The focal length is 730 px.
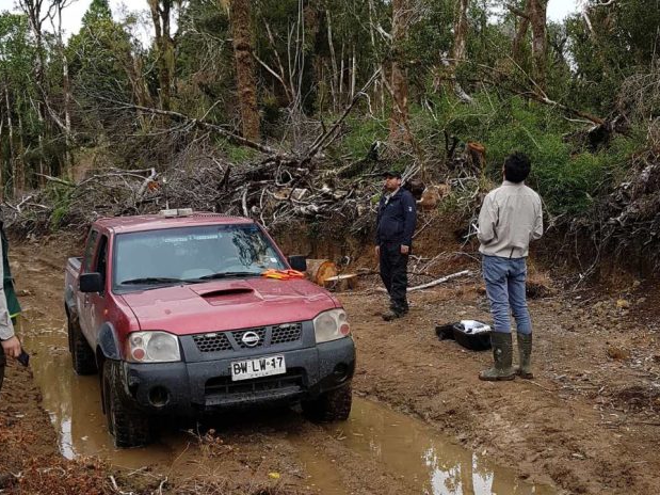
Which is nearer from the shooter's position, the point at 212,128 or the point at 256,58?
the point at 212,128

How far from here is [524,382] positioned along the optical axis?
681 centimetres

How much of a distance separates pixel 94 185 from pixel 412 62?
9085 mm

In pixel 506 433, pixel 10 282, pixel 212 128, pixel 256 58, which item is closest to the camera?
pixel 10 282

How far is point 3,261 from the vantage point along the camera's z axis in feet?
15.2

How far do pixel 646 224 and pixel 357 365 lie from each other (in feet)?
14.1

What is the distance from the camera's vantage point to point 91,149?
26.4 m

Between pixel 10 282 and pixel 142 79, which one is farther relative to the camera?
pixel 142 79

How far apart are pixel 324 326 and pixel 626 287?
17.4ft

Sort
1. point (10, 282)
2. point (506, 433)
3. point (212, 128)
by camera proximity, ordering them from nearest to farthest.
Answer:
1. point (10, 282)
2. point (506, 433)
3. point (212, 128)

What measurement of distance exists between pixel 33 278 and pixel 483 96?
35.7 feet

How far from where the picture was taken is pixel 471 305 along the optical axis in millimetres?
10089

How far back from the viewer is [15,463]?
497 centimetres

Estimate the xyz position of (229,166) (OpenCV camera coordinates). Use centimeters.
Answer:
(-204, -164, 1481)

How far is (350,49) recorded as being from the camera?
30.0m

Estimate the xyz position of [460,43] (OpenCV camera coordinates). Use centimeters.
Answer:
(318, -500, 1779)

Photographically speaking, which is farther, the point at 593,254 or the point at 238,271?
the point at 593,254

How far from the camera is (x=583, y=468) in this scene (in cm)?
510

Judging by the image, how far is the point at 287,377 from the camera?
5571mm

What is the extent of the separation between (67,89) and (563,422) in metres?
30.5

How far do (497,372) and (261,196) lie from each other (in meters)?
8.79

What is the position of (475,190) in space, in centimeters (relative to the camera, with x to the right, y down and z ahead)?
(248, -97, 1241)

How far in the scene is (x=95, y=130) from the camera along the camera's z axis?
20.9 meters
